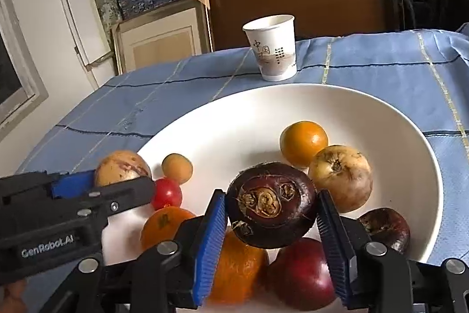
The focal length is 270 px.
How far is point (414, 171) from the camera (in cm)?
17.4
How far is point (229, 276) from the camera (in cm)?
12.3
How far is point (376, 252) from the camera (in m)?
0.07
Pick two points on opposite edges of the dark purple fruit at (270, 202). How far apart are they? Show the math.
Actual size ≈ 3.8 cm
Endpoints: (268, 163), (273, 248)
Apparent size = sqrt((273 - 268)^2 + (248 - 163)^2) = 85 px
